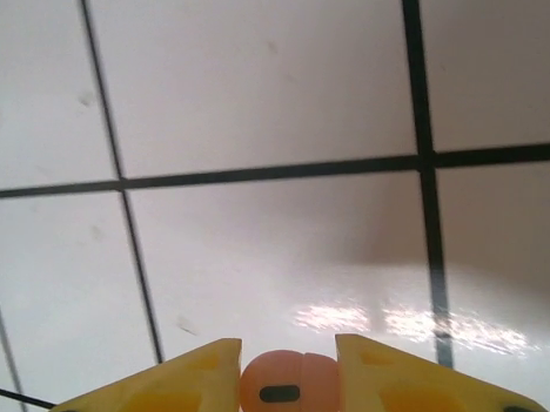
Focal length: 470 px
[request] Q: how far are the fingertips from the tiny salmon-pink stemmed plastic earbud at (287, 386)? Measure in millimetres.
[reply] 7mm.
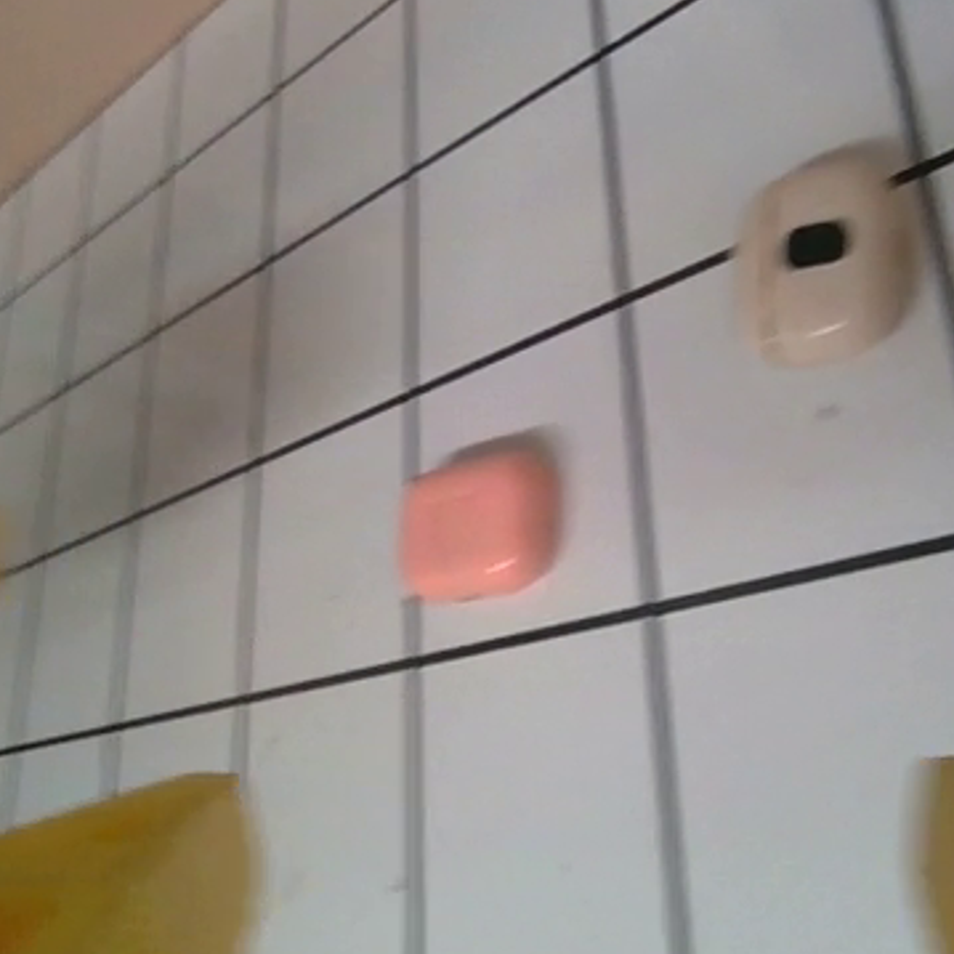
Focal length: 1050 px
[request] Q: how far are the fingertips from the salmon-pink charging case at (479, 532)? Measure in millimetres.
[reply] 233mm.
